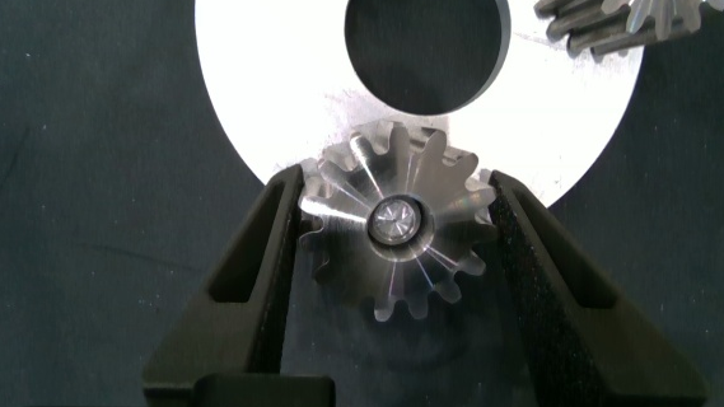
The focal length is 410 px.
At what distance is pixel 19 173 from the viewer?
0.428ft

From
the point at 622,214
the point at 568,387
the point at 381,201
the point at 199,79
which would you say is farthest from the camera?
the point at 622,214

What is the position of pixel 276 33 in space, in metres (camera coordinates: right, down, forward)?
(-0.025, -0.051, 0.122)

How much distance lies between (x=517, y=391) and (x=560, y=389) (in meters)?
0.090

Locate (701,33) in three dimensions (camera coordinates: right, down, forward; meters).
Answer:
(0.117, -0.059, 0.140)

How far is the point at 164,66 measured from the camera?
0.419 feet

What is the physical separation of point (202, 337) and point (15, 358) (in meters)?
0.120

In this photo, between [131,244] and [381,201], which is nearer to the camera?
[381,201]

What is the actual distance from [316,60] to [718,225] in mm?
159

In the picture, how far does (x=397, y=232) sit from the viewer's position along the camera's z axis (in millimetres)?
107

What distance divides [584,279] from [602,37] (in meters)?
0.067

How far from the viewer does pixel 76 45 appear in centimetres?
12.5

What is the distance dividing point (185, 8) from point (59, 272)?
0.317 ft

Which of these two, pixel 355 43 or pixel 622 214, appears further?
pixel 622 214

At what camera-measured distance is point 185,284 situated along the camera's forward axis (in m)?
0.141

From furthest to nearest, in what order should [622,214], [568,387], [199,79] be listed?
[622,214] → [199,79] → [568,387]

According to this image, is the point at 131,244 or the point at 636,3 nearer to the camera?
the point at 636,3

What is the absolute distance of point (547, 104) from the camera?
0.425 ft

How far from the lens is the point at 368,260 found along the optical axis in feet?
0.344

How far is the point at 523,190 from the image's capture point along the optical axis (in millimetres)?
111

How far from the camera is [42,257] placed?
5.35 inches

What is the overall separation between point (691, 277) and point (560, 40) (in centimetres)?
10.7

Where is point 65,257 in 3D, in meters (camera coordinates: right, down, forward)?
(-0.099, 0.018, 0.137)
